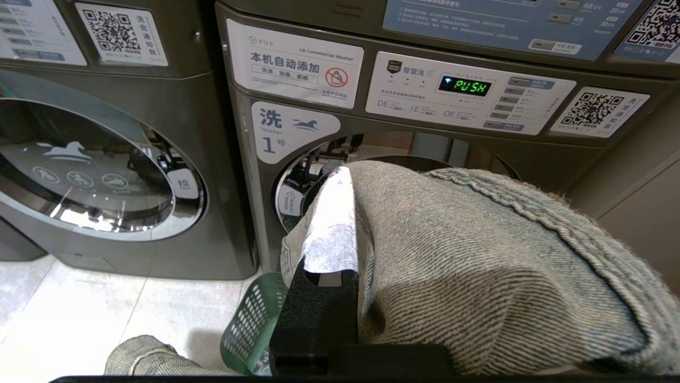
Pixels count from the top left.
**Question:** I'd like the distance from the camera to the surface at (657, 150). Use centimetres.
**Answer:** 60.6 cm

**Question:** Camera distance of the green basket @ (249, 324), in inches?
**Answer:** 37.9 in

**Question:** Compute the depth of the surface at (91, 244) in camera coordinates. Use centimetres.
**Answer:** 100.7 cm

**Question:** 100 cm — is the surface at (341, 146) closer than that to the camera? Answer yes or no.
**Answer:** yes

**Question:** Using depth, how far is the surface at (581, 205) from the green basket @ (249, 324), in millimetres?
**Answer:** 881 mm

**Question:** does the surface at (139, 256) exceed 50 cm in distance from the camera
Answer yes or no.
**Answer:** yes

